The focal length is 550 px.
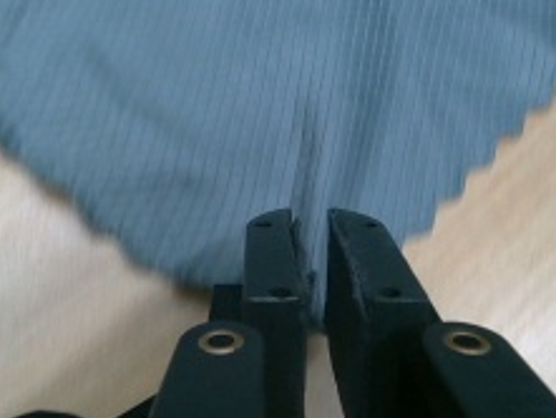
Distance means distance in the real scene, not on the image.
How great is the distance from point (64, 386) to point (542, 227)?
0.11m

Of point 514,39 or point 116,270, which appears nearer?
point 116,270

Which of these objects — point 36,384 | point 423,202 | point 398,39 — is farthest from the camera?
point 398,39

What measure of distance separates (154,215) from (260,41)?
6.5cm

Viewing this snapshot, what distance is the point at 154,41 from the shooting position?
0.453 feet

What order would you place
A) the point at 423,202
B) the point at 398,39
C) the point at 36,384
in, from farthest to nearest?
the point at 398,39 → the point at 423,202 → the point at 36,384

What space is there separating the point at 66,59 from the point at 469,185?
101 mm

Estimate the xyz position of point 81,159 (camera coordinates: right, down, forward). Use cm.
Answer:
(-3.9, -1.0, 10.7)

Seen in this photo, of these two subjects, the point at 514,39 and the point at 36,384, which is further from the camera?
the point at 514,39

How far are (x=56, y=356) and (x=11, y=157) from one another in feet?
0.14

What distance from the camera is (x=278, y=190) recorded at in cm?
11.3

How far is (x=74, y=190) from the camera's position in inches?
3.97

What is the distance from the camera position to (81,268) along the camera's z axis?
4.41 inches

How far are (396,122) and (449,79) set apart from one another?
25 millimetres

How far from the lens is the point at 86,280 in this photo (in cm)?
11.1

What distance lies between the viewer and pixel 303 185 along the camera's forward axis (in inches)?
4.52

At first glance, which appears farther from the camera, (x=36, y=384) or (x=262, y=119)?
(x=262, y=119)

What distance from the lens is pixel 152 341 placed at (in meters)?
0.11

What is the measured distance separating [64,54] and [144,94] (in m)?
0.02

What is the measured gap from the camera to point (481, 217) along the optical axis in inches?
5.24

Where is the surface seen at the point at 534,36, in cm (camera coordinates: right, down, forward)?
(7.3, -4.9, 15.9)

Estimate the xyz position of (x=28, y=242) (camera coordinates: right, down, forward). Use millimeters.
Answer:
(-53, 7, 112)

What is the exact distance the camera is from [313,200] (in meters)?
0.11
